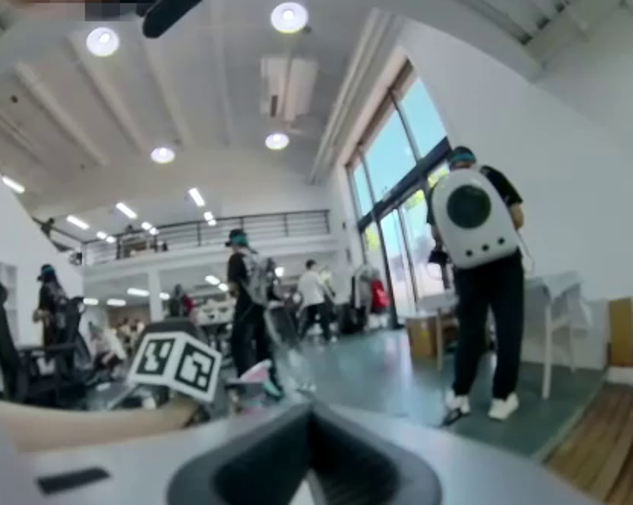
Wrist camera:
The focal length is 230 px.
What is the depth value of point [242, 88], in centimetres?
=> 466.4 cm
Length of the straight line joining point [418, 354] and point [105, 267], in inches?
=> 291.5 in
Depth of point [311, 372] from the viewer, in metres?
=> 2.406 m
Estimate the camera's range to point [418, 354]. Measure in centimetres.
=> 237.6 cm
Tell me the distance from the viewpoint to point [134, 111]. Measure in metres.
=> 4.430 m
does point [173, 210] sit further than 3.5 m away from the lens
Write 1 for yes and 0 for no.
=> 1
